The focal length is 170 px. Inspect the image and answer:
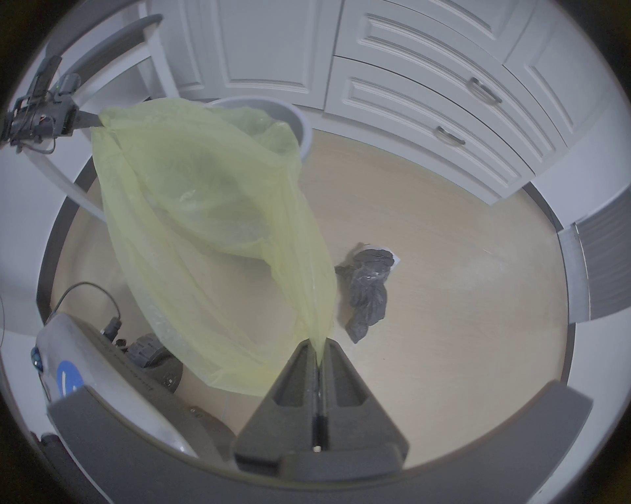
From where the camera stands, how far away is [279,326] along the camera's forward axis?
325 millimetres

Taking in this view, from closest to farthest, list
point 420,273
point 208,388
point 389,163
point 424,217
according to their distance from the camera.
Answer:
point 208,388
point 420,273
point 424,217
point 389,163

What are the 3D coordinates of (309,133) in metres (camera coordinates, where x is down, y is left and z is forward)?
(-0.140, 0.007, 0.177)

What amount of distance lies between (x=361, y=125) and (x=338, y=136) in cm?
9.0

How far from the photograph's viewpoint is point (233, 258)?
0.357 m

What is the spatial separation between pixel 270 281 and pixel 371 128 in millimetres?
554

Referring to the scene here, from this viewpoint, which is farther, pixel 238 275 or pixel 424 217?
pixel 424 217

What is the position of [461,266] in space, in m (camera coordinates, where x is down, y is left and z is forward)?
(0.043, -0.446, 0.423)

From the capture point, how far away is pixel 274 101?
0.200m

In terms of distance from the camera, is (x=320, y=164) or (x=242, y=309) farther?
(x=320, y=164)

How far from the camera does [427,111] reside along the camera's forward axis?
0.343m

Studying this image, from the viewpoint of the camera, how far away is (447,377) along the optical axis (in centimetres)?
31.5

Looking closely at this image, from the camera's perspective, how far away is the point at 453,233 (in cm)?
45.7

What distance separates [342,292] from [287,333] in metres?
0.144

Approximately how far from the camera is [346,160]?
491mm

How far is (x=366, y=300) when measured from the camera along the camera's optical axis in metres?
0.290

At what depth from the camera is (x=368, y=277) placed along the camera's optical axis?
0.301m

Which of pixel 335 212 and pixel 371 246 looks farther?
pixel 335 212

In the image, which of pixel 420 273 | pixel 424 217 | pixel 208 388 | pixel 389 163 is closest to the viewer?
pixel 208 388

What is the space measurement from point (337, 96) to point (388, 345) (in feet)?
2.207

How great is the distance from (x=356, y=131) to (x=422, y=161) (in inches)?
10.49

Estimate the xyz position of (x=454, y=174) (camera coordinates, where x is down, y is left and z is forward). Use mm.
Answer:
(-294, -525, 498)

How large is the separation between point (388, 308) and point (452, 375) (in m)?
0.286
